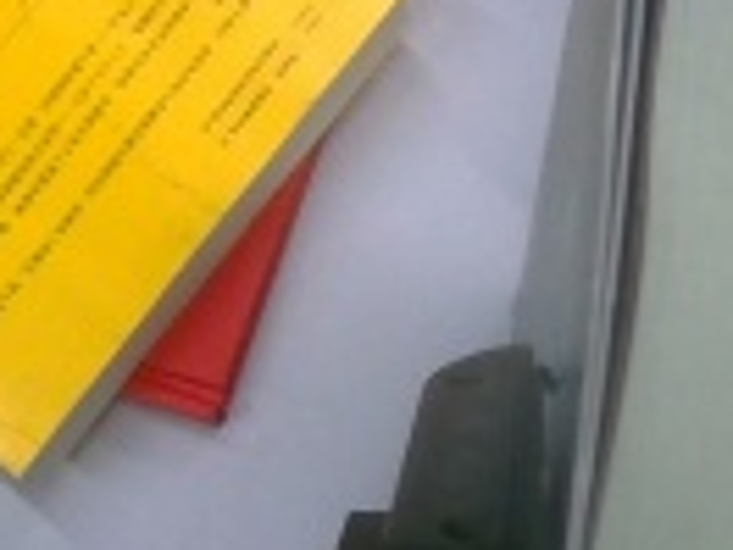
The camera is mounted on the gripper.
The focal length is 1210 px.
Query: Find the depth of the point at (x=263, y=297). (in mm) A rough figure will do. Don't use digits.
Result: Three hundred seven millimetres.
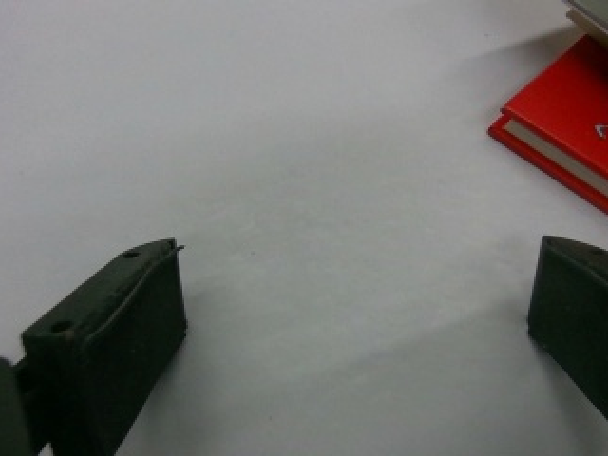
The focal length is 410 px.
Query: Find the depth of the point at (x=181, y=175). (in mm) A rough figure will do. Don't use digits.
Result: One hundred twenty-one millimetres.
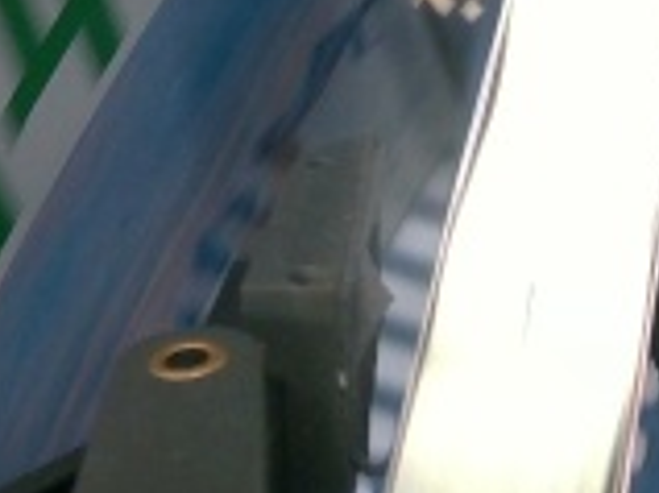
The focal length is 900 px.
Query: Find the depth of the thin book at (x=590, y=167). (in mm) A rough figure will do. Don't use digits.
Result: Sixty-two millimetres.
